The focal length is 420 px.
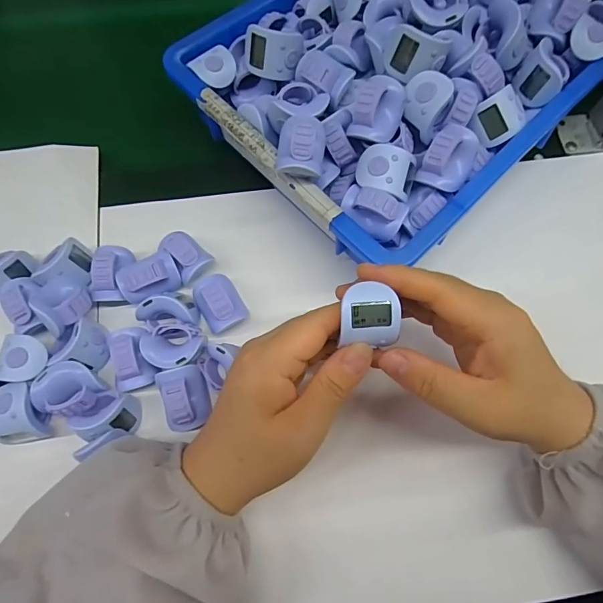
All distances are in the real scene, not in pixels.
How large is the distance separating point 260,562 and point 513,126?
0.326 metres

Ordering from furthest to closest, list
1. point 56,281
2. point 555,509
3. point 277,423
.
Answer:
1. point 56,281
2. point 555,509
3. point 277,423

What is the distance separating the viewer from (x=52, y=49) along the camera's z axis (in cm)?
122.1

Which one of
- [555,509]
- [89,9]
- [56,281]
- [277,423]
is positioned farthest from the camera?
[89,9]

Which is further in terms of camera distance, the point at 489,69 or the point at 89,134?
the point at 89,134

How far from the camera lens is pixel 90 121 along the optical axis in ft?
4.539

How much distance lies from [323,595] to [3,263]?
30.4 centimetres

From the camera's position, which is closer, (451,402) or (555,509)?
(451,402)

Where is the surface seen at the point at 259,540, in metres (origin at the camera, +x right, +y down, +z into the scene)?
(-0.026, 0.149, 0.259)

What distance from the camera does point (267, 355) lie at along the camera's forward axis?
20.6 centimetres

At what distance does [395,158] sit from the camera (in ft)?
0.879

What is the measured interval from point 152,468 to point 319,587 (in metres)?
0.130

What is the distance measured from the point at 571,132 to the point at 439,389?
301mm

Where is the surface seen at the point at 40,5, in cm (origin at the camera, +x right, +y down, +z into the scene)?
(-71.8, -81.4, 114.3)

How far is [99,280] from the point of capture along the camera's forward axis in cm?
29.0

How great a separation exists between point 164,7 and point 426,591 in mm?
1612

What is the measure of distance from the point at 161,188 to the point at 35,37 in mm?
565

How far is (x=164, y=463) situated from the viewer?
0.220 meters

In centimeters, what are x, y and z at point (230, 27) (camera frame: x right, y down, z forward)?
(-5.6, -21.4, 32.5)

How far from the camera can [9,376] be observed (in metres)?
0.265

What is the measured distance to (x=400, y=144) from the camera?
27.6 cm

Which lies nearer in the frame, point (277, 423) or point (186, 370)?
point (277, 423)

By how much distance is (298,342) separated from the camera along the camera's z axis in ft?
0.691
